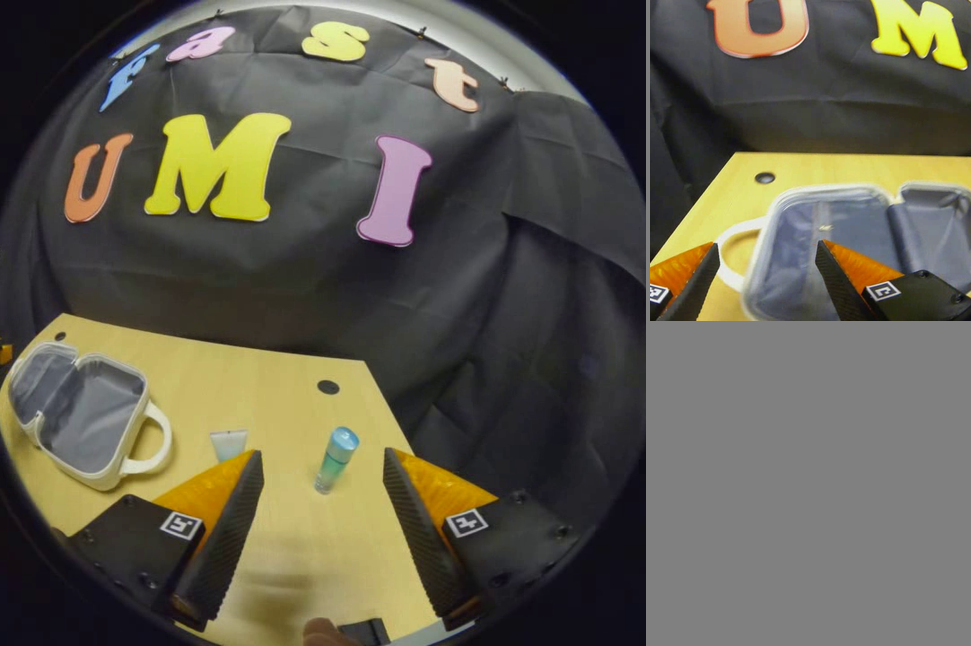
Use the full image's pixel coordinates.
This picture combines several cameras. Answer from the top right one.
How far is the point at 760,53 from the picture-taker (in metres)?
0.425

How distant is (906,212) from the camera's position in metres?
0.282

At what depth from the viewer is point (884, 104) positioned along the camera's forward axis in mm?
491

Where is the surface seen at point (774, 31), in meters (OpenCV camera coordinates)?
(-0.071, -0.382, 0.396)

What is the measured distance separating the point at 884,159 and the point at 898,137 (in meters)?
0.087

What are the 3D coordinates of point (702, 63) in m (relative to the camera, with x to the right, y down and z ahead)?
(-0.288, -0.320, 0.423)

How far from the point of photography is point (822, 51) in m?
0.425

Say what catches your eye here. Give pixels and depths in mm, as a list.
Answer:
- wooden table (857, 168): 519 mm
- small white suitcase (869, 247): 242 mm

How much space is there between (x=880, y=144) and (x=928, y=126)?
18.0cm

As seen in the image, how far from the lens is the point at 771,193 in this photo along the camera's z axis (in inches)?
15.95

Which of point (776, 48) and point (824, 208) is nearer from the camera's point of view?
point (824, 208)

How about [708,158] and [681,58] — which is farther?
[708,158]

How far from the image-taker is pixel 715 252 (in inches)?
4.45

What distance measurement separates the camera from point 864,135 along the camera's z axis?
54.4cm

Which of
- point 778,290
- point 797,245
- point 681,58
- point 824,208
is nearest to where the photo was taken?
point 778,290

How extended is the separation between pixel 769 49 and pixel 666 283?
21.40 inches

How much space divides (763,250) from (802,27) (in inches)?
21.73

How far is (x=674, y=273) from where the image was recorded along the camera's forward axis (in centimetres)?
7.1
